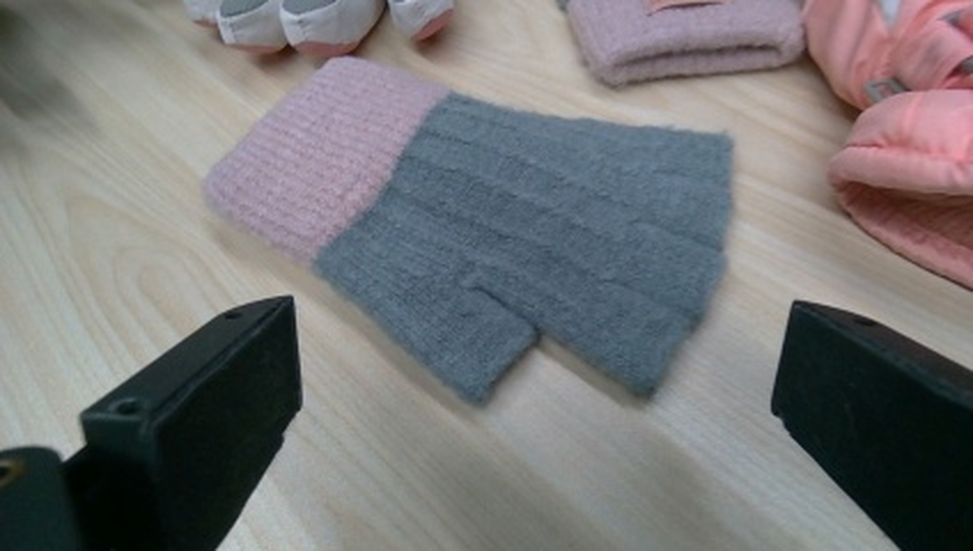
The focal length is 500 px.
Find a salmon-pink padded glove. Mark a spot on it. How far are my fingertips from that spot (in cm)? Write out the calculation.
Where the fingertips would meet: pixel (525, 304), depth ≈ 11.2 cm
Salmon-pink padded glove: pixel (900, 171), depth ≈ 12.4 cm
Ahead = object depth - fingertip depth = 12.4 - 11.2 = 1.2 cm
Right of the fingertips ≈ 9.5 cm
Down from the fingertips ≈ -3.3 cm
Straight-line distance = √(ahead² + right² + down²) = √(1.2² + 9.5² + (-3.3)²) = 10.1 cm
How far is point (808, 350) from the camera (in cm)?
8.2
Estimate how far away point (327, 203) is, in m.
0.155
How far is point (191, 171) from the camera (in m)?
0.186
